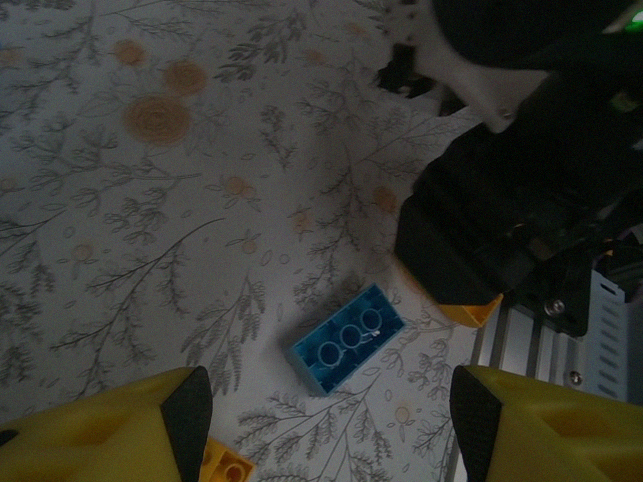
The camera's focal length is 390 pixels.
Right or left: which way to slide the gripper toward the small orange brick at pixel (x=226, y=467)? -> left
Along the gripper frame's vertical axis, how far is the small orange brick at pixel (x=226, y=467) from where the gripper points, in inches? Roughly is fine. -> down 4 inches
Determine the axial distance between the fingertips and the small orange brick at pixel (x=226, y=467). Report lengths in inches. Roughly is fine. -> 2 inches
